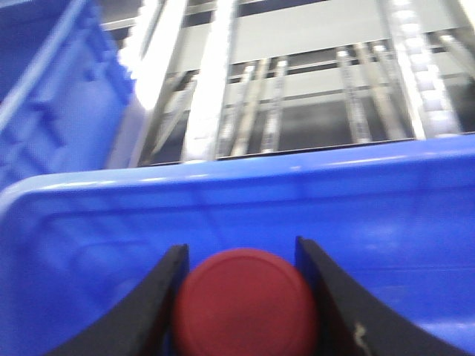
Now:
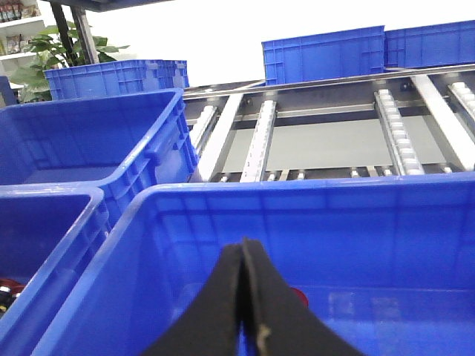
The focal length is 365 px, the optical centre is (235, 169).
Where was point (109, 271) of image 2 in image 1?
out of view
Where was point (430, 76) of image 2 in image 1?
out of view
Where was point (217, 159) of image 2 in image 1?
[160, 80]
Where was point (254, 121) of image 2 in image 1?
[212, 13]
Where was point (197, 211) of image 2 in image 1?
[100, 211]
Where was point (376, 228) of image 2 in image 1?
[381, 216]
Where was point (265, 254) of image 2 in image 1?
on the gripper
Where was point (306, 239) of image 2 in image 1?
[275, 233]
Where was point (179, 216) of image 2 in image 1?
[77, 218]
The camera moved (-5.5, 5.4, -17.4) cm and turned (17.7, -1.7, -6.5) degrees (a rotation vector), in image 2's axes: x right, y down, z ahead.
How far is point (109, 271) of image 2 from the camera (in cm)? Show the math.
Same point in image 1: out of view, so can't triangulate
Depth by eye ≈ 34.5 cm
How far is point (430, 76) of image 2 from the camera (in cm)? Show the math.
Same point in image 1: out of view, so can't triangulate
Depth by eye ≈ 94.5 cm
